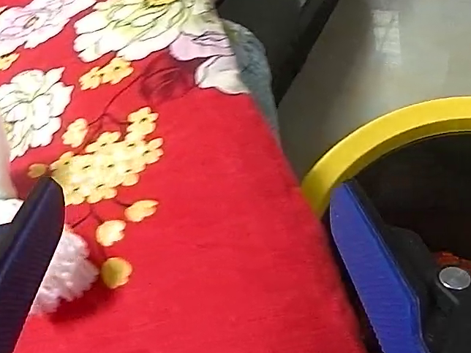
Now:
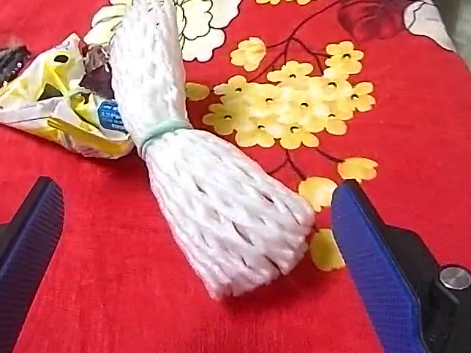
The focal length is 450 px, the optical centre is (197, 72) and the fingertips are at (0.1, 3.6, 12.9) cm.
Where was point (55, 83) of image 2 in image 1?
out of view
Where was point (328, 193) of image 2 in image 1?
[118, 231]
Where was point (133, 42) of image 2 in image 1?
out of view
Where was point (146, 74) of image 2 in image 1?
out of view
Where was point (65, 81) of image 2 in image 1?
out of view
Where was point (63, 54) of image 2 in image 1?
out of view
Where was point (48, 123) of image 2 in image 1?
out of view
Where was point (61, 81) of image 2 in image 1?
out of view
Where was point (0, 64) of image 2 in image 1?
out of view
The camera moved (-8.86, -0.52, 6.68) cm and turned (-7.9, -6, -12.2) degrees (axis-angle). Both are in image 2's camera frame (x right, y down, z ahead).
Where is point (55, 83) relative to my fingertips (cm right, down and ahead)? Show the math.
Match in image 1: out of view, so can't triangulate
Depth by eye ≈ 23.8 cm
Right of the camera ≈ -7.8 cm
Down from the camera ≈ 0.6 cm
From the fingertips = (right, down, depth) − fingertips = (-7.8, 0.6, 23.8) − (0.1, 3.6, 12.9) = (-7.9, -3.0, 10.9) cm
Between the fingers? no
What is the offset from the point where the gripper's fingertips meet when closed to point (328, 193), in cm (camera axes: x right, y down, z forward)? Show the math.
Match in image 1: (118, 231)
Lens distortion: too large to triangulate
Depth by eye ≈ 18.1 cm
Right of the camera ≈ 5.6 cm
Down from the camera ≈ 5.2 cm
From the fingertips = (right, down, depth) − fingertips = (5.6, 5.2, 18.1) − (0.1, 3.6, 12.9) = (5.5, 1.6, 5.2) cm
Between the fingers? no
